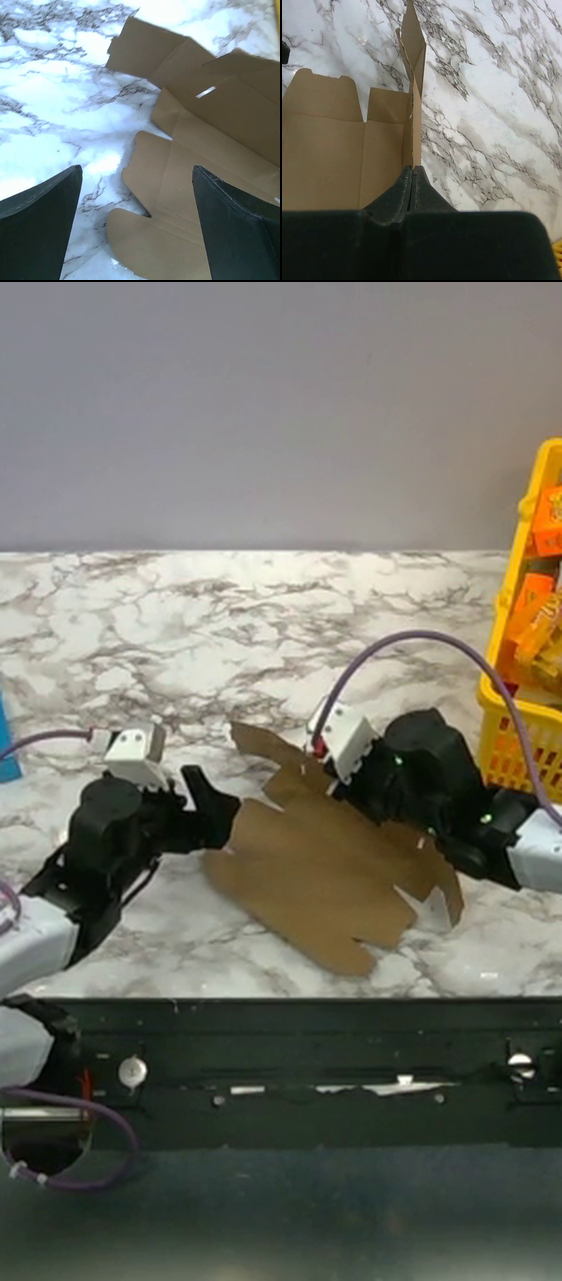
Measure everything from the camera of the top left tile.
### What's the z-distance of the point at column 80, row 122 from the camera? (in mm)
226 mm

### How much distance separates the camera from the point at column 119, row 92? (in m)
0.253 m

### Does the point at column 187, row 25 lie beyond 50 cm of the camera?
no

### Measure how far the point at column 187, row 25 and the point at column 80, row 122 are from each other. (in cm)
21.8 cm

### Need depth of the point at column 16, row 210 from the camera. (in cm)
7.9 cm

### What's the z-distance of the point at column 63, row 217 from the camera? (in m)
0.119 m

